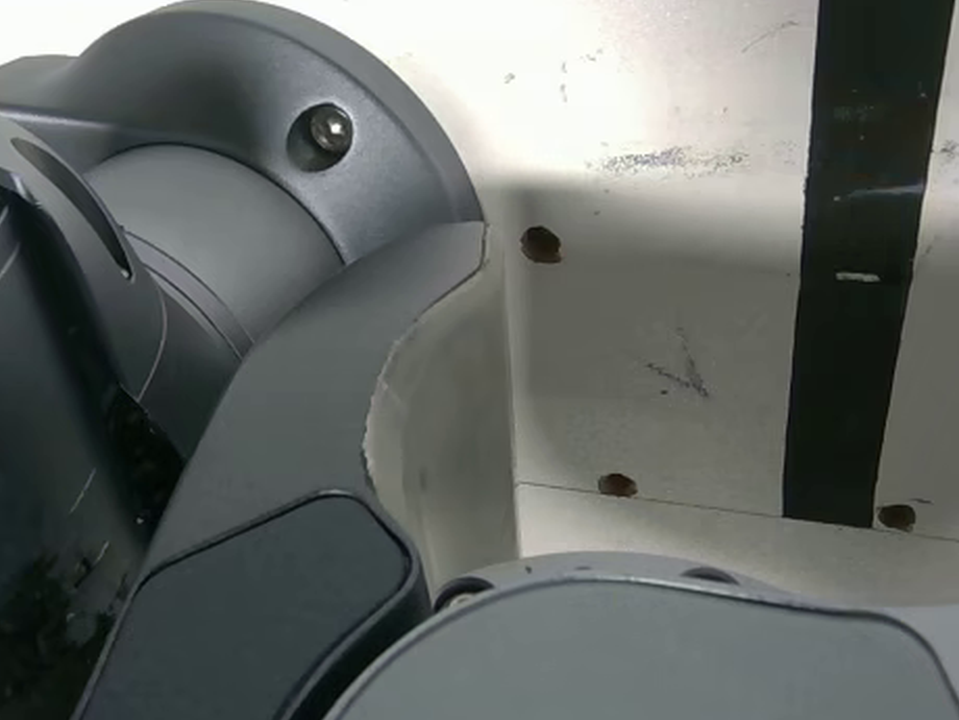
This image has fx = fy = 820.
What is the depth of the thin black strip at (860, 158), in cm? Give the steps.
True size ≈ 2.0 cm
Edge pixels: (809, 152), (928, 168)
Size in pixels = √((928 − 809)² + (168 − 152)²) = 120 px
Depth = focal length × true size ÷ size in pixels = 820 × 2.0 ÷ 120 = 13.7 cm
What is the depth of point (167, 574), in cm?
7.0
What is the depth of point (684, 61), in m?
0.143
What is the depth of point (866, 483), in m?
0.183
